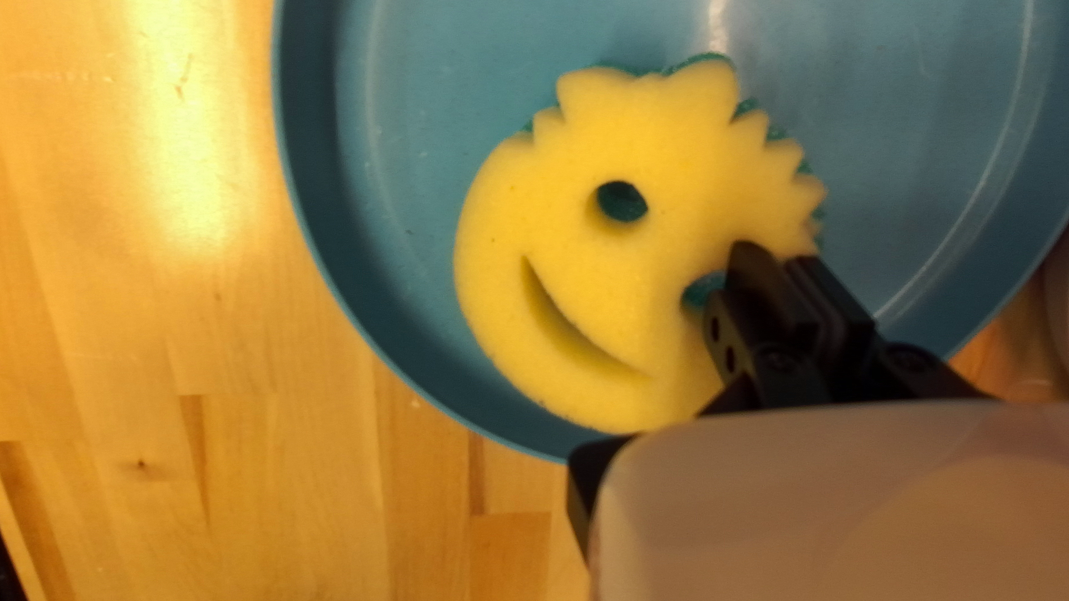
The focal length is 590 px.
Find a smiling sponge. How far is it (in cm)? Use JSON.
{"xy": [647, 176], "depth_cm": 14.5}
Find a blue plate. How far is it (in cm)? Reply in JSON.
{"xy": [915, 86], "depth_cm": 19.3}
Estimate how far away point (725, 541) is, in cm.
6.5
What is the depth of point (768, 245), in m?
0.149
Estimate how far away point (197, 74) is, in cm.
17.5
